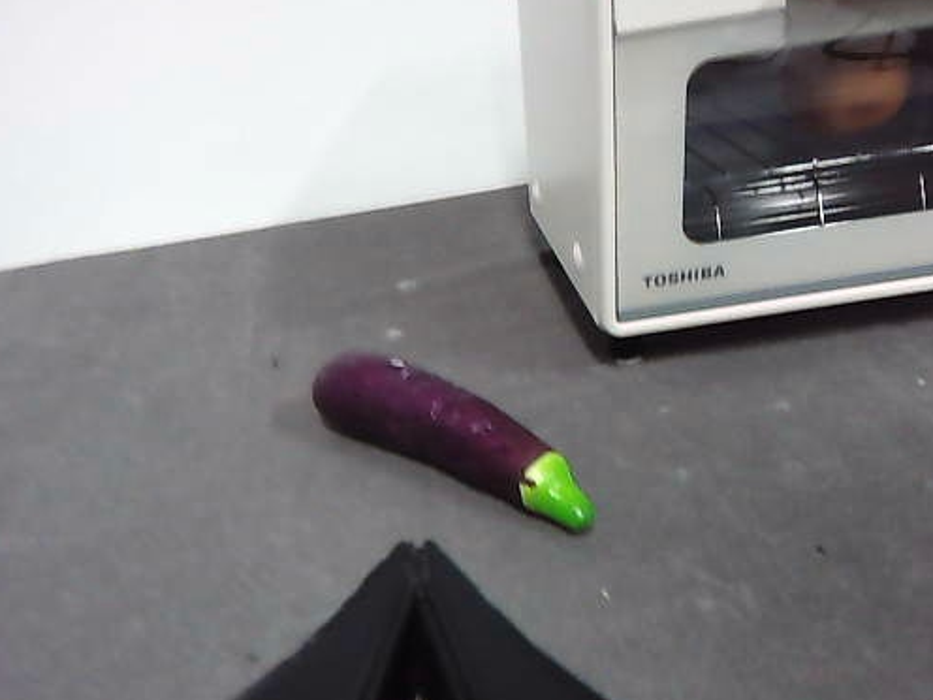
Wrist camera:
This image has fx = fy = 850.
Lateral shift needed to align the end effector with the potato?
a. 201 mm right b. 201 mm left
a
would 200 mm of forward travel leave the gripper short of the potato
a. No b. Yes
b
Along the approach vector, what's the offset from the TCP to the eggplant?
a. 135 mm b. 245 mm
b
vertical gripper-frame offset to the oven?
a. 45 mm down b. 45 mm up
b
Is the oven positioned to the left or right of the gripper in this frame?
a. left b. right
b
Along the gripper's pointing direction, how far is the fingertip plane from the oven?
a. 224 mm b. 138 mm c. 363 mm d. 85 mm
c
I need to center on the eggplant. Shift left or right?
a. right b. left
a
